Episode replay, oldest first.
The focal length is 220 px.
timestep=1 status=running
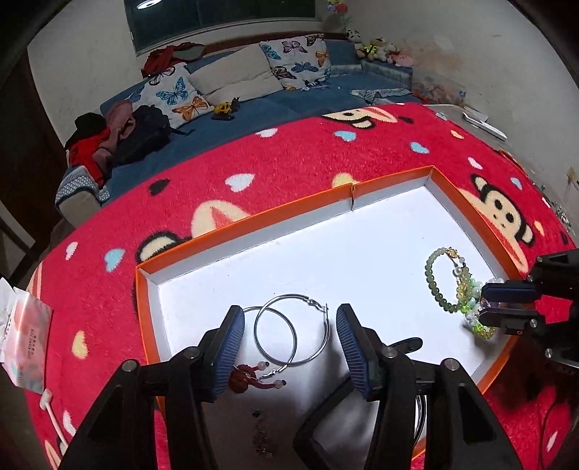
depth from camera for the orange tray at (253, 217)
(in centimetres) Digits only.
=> 15.8
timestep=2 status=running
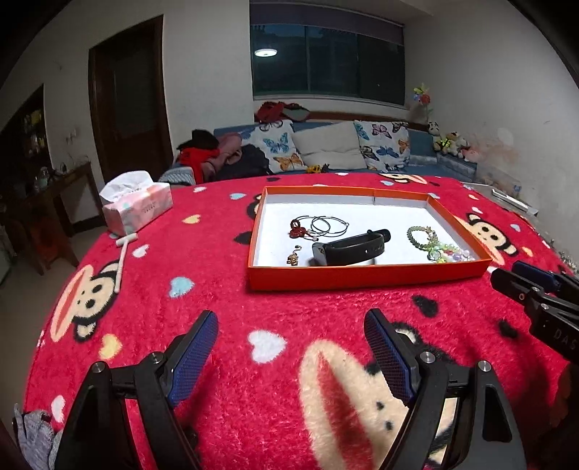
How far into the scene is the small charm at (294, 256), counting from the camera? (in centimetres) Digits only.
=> 25.0
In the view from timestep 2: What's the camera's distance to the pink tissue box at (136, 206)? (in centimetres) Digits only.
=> 30.4
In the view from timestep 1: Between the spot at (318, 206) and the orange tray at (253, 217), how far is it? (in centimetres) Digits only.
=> 5.4
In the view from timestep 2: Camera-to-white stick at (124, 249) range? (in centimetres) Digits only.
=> 27.4
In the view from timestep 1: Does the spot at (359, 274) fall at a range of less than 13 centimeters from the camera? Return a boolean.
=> False
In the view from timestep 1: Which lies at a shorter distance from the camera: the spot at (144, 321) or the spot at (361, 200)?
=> spot at (144, 321)
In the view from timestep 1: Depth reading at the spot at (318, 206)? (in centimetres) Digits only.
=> 17.6
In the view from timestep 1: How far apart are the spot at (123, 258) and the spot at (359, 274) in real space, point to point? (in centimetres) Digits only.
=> 22.8
